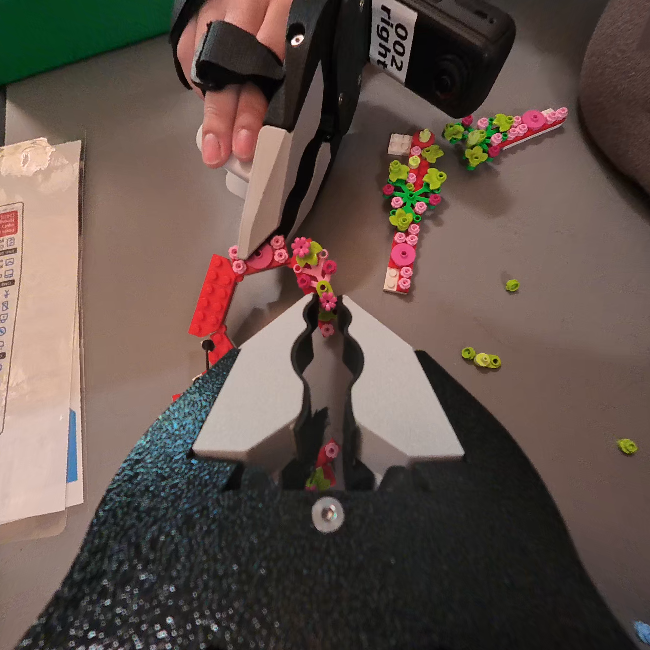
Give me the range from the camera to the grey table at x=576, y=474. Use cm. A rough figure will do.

About 15 centimetres

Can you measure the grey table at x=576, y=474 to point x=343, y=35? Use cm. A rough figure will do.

About 27 centimetres

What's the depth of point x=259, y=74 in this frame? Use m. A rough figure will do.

About 0.12 metres

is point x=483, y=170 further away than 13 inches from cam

No

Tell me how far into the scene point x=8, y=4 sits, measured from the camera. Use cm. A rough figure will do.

About 21 centimetres

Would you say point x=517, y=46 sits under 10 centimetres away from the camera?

No

